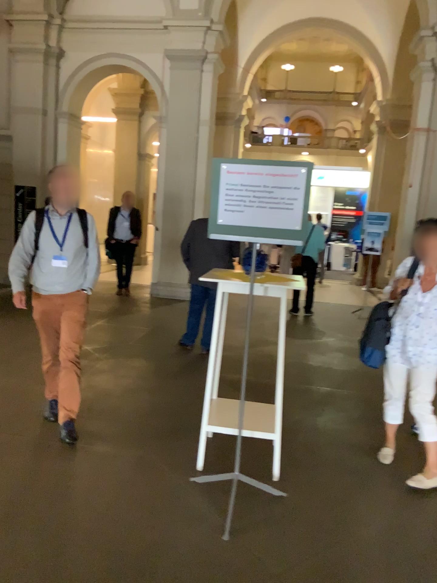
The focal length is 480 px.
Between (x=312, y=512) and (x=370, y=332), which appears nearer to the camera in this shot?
(x=312, y=512)

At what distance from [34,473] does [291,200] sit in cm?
208

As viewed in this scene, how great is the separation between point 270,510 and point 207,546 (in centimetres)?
46

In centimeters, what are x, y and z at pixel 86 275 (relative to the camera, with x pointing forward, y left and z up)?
(338, 93, 10)

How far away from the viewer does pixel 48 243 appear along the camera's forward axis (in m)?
3.23

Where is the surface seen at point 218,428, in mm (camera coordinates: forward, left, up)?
(2836, 6, -813)

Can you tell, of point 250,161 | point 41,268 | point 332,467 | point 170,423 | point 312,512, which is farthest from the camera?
point 170,423

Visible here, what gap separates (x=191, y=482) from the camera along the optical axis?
275 cm

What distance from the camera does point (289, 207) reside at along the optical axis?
2.37 m

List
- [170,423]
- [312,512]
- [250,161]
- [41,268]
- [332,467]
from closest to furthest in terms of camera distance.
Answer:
1. [250,161]
2. [312,512]
3. [332,467]
4. [41,268]
5. [170,423]

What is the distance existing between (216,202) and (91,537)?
1.70 metres

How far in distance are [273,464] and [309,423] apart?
973 millimetres

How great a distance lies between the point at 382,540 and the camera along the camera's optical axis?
2.39 m

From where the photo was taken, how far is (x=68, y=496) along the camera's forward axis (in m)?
2.55

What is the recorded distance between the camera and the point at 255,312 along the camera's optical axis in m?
2.50

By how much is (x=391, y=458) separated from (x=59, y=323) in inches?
92.9

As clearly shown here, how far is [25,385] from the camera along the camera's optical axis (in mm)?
4023

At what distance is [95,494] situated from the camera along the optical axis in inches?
102

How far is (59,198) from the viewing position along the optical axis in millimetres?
3221

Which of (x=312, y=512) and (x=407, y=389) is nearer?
(x=312, y=512)

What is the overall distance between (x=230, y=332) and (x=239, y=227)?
1.82 ft

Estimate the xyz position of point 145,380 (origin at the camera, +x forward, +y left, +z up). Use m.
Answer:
(4.38, 0.67, -0.82)
